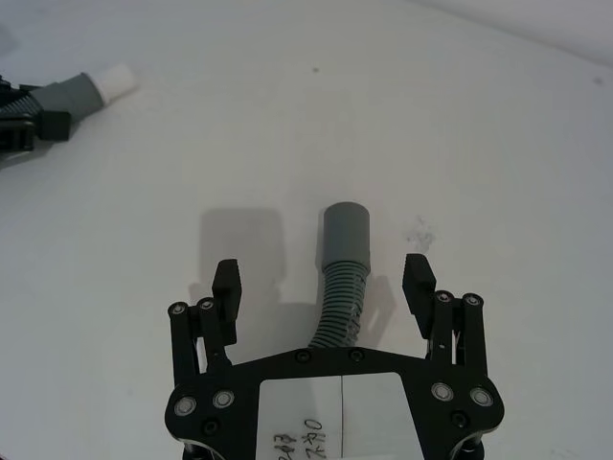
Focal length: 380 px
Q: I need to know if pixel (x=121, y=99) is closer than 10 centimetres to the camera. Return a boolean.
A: false
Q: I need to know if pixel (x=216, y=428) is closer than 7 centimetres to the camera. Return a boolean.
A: false
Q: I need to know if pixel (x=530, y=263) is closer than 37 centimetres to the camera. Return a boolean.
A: true
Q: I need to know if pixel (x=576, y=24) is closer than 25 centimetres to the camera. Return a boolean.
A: false
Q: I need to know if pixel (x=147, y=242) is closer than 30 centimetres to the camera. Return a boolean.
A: true
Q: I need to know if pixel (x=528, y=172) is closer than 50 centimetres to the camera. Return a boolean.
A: true
